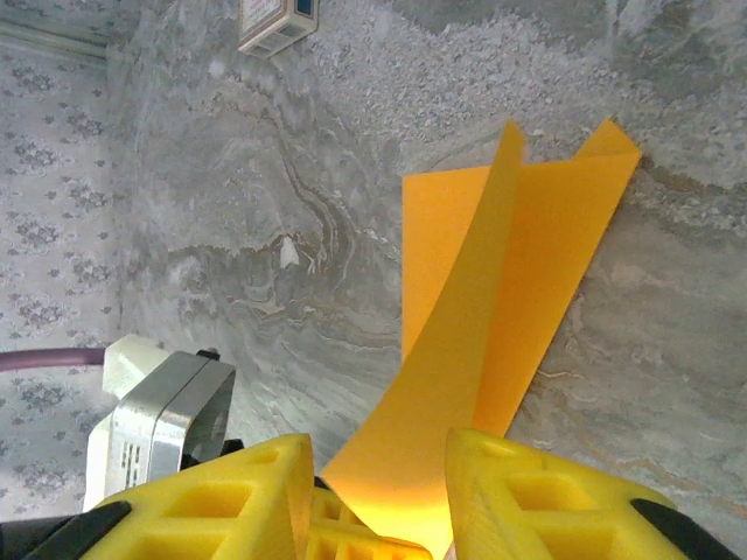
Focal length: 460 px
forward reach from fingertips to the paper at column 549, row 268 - 5.2 centimeters
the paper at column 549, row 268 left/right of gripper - right
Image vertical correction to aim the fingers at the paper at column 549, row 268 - up
